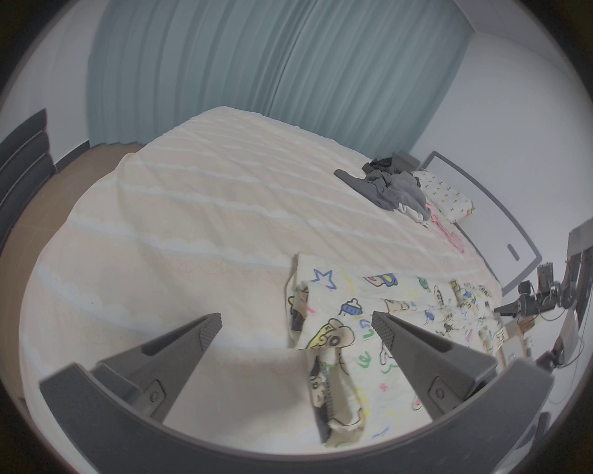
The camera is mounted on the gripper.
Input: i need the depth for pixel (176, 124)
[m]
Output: 0.95 metres
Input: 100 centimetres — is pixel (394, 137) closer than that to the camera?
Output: nope
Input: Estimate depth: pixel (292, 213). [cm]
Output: 23 centimetres
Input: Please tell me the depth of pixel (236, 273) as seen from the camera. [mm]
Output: 138 millimetres
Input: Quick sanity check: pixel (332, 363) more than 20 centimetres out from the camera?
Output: nope
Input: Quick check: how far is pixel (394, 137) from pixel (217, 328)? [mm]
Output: 2102 millimetres
